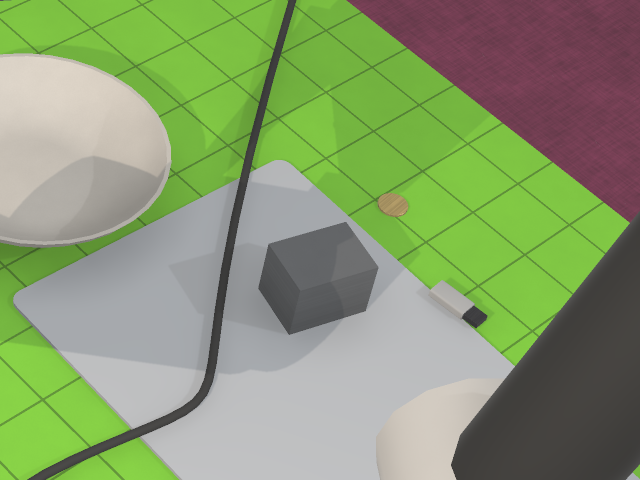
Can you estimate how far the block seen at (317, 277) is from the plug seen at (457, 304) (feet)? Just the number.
0.4
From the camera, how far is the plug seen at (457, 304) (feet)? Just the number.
4.2
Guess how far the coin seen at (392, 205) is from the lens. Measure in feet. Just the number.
4.4
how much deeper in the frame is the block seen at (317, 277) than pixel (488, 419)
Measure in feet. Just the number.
1.1
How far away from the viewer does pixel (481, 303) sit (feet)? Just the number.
4.3
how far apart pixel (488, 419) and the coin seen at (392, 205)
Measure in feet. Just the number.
1.6
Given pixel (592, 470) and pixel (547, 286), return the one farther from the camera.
pixel (547, 286)
